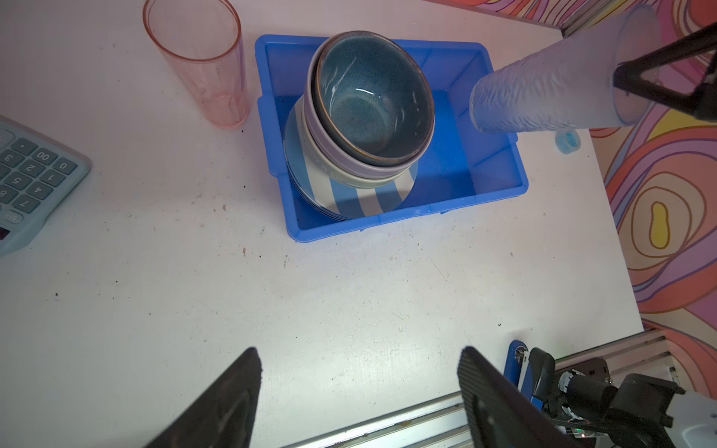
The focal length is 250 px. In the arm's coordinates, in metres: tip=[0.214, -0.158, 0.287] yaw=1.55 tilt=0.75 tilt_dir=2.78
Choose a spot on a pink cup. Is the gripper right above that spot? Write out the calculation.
Pink cup: pixel (198, 62)
Where the gripper would land: (298, 306)
Gap right in the picture: about -0.115 m
Gap up in the picture: about 0.221 m
Picture right, in the arm's axes = (cos(yaw), sin(yaw)) = (cos(1.55), sin(1.55)) = (0.021, 1.000)
Picture up, in the arm's axes = (-sin(yaw), cos(yaw)) = (-1.000, 0.021)
Move = gap right * picture right + gap up * picture up = -0.115 * (0.021, 1.000) + 0.221 * (-1.000, 0.021) = (-0.223, -0.110) m
Target = tip + move = (0.214, -0.158) + (-0.223, -0.110) = (-0.009, -0.268) m
Length of the move = sqrt((-0.223)^2 + (-0.110)^2) = 0.249 m
Lined up (within 0.02 m)? 0.249 >= 0.02, so no
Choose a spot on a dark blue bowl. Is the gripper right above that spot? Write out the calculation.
Dark blue bowl: pixel (372, 101)
Where the gripper would land: (298, 306)
Gap right in the picture: about 0.076 m
Gap up in the picture: about 0.249 m
Picture right, in the arm's axes = (cos(yaw), sin(yaw)) = (cos(1.55), sin(1.55)) = (0.021, 1.000)
Picture up, in the arm's axes = (-sin(yaw), cos(yaw)) = (-1.000, 0.021)
Move = gap right * picture right + gap up * picture up = 0.076 * (0.021, 1.000) + 0.249 * (-1.000, 0.021) = (-0.247, 0.081) m
Target = tip + move = (0.214, -0.158) + (-0.247, 0.081) = (-0.033, -0.077) m
Length of the move = sqrt((-0.247)^2 + 0.081^2) = 0.260 m
Lined up (within 0.02 m)? 0.260 >= 0.02, so no
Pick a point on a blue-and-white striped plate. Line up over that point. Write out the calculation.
Blue-and-white striped plate: pixel (361, 198)
Where the gripper would land: (298, 306)
Gap right in the picture: about 0.076 m
Gap up in the picture: about 0.139 m
Picture right, in the arm's axes = (cos(yaw), sin(yaw)) = (cos(1.55), sin(1.55)) = (0.021, 1.000)
Picture up, in the arm's axes = (-sin(yaw), cos(yaw)) = (-1.000, 0.021)
Move = gap right * picture right + gap up * picture up = 0.076 * (0.021, 1.000) + 0.139 * (-1.000, 0.021) = (-0.137, 0.079) m
Target = tip + move = (0.214, -0.158) + (-0.137, 0.079) = (0.077, -0.079) m
Length of the move = sqrt((-0.137)^2 + 0.079^2) = 0.158 m
Lined up already (within 0.02 m)? 0.158 >= 0.02, so no
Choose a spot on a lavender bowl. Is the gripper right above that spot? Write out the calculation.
Lavender bowl: pixel (329, 155)
Where the gripper would land: (298, 306)
Gap right in the picture: about 0.014 m
Gap up in the picture: about 0.151 m
Picture right, in the arm's axes = (cos(yaw), sin(yaw)) = (cos(1.55), sin(1.55)) = (0.021, 1.000)
Picture up, in the arm's axes = (-sin(yaw), cos(yaw)) = (-1.000, 0.021)
Move = gap right * picture right + gap up * picture up = 0.014 * (0.021, 1.000) + 0.151 * (-1.000, 0.021) = (-0.151, 0.017) m
Target = tip + move = (0.214, -0.158) + (-0.151, 0.017) = (0.063, -0.141) m
Length of the move = sqrt((-0.151)^2 + 0.017^2) = 0.152 m
Lined up (within 0.02 m)? 0.152 >= 0.02, so no
